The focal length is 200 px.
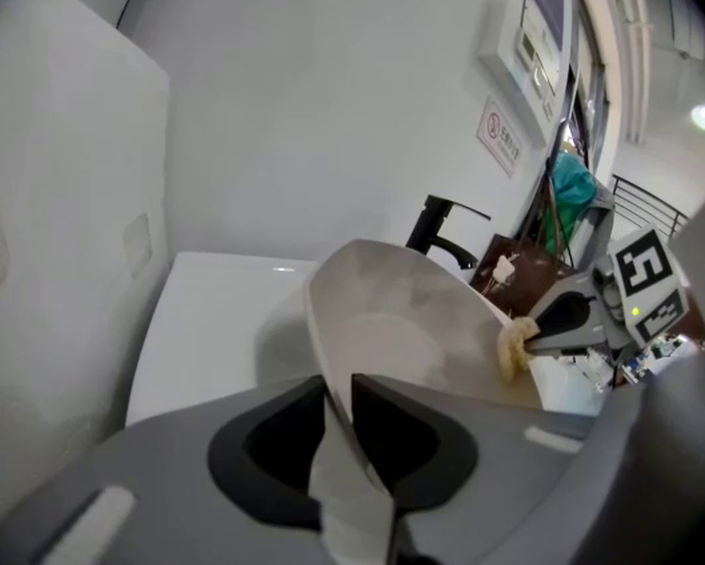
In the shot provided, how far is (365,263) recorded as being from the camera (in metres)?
0.268

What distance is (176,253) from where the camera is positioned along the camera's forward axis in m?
0.226

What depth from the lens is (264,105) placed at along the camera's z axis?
0.624ft

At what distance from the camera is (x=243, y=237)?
271 mm

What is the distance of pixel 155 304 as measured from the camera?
177 millimetres

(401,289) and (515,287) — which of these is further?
(515,287)

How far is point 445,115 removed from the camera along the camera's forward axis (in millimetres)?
312

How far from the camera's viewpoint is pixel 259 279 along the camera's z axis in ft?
0.774

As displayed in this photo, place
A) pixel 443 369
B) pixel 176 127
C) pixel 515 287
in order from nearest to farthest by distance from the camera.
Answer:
pixel 176 127, pixel 443 369, pixel 515 287

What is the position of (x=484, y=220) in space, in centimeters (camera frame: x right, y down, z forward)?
(40.2, -18.5, 54.6)

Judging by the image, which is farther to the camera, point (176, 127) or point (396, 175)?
point (396, 175)

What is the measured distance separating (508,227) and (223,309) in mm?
847

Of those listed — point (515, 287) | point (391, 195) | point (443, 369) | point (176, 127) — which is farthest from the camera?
point (515, 287)

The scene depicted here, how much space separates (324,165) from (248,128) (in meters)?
0.119

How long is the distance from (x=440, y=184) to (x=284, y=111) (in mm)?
338

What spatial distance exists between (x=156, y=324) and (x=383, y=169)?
1.246ft

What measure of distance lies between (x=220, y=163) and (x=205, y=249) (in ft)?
0.413

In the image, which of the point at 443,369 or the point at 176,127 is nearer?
the point at 176,127

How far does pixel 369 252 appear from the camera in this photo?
0.876ft

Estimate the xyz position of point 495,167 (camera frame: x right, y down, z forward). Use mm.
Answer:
(395, -311, 451)

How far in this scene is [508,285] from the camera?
574 millimetres

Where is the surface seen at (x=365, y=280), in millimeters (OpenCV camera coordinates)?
(18, -3, 275)

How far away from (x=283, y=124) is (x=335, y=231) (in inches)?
7.28
